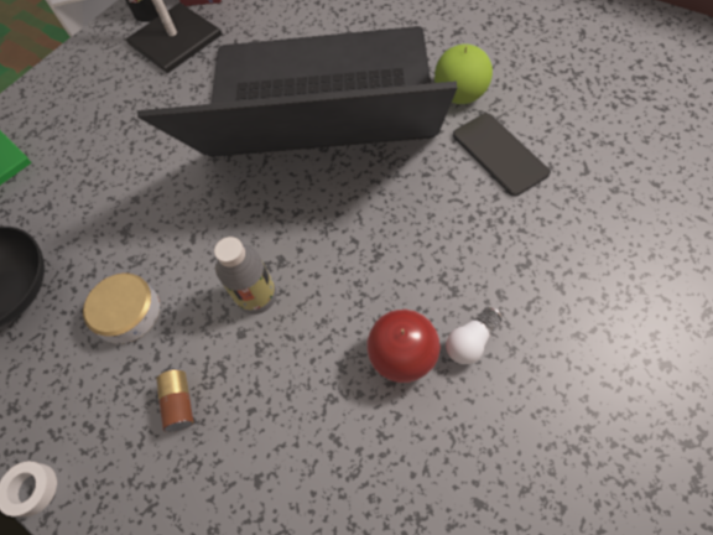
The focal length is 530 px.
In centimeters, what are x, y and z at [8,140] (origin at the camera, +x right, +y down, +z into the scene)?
(-54.0, -19.7, 82.9)

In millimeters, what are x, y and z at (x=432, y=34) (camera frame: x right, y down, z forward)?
(126, -387, 880)

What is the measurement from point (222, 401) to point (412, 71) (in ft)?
1.845

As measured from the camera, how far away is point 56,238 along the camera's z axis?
75.1 cm

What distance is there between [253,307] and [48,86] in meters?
0.587

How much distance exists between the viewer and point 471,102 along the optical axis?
0.778 meters

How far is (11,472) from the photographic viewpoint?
584mm

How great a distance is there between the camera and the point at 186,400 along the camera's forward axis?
1.967 ft

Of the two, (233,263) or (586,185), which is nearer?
(233,263)

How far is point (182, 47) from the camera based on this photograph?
895mm

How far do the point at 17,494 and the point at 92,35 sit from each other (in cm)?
76.7

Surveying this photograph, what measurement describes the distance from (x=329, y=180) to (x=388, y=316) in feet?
0.855

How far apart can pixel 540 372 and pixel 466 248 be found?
0.589 feet

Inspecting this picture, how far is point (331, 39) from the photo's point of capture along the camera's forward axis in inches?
34.56

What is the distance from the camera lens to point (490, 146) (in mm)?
749

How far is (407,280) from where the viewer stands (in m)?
0.671

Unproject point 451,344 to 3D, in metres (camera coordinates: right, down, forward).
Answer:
(0.106, 0.087, 0.591)

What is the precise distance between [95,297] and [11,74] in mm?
1671

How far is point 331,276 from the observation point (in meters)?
0.683
